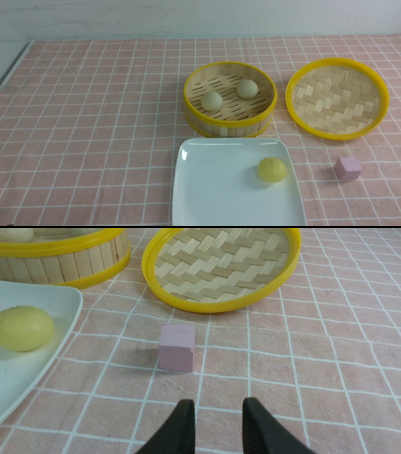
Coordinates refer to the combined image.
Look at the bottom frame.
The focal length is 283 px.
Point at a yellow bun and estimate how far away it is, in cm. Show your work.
Location: (25, 328)
Endpoints: (27, 305), (27, 351)
Size in the image = 351 − 305 = 46 px
True size ≈ 4.5 cm
Distance from the camera = focal length × true size ÷ size in the image = 283 × 4.5 ÷ 46 = 27.7 cm
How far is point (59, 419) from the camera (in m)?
0.24
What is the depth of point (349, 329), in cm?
36.2
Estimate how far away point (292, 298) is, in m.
0.41
